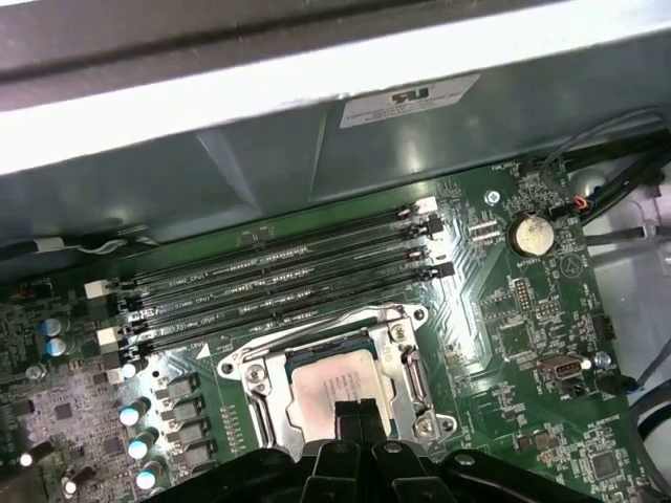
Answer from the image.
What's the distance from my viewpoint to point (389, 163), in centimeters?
I'd estimate 15 cm.
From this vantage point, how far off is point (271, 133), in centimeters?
Estimated at 9 cm.
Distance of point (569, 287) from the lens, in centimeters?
It's about 21 cm away.
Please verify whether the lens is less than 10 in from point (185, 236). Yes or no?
Yes
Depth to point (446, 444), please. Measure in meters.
Approximately 0.20 m.
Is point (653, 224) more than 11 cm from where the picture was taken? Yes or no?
Yes
